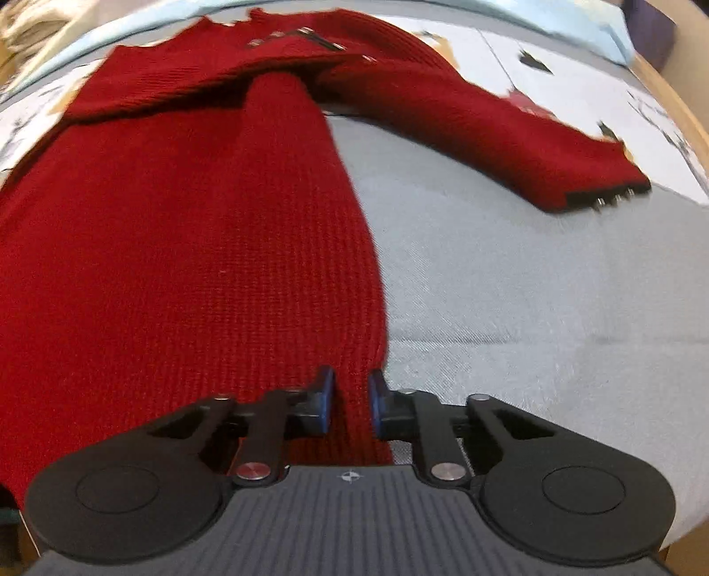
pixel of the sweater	(186, 248)
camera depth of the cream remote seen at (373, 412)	Not in view
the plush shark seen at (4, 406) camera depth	Not visible
